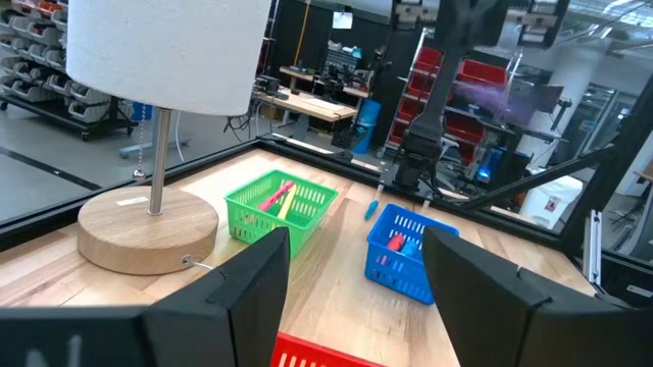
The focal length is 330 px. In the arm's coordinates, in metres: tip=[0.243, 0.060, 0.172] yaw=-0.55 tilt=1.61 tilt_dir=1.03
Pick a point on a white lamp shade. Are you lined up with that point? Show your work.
White lamp shade: at (164, 52)
Spot straight below the gripper: below the picture
Error right in the picture ≈ -0.156 m
Error up in the picture ≈ 0.182 m
Picture right, in the arm's axes = (cos(yaw), sin(yaw)) = (cos(-0.55), sin(-0.55)) = (0.853, -0.523)
Picture up, in the arm's axes = (-sin(yaw), cos(yaw)) = (0.523, 0.853)
Move = error right * picture right + error up * picture up = -0.156 * (0.853, -0.523) + 0.182 * (0.523, 0.853) = (-0.038, 0.237) m
Goal = tip + move = (0.243, 0.060) + (-0.038, 0.237) = (0.205, 0.297) m
Distance to move = sqrt((-0.038)^2 + 0.237^2) = 0.240 m
Lined up (within 0.02 m)? 0.240 >= 0.02, so no
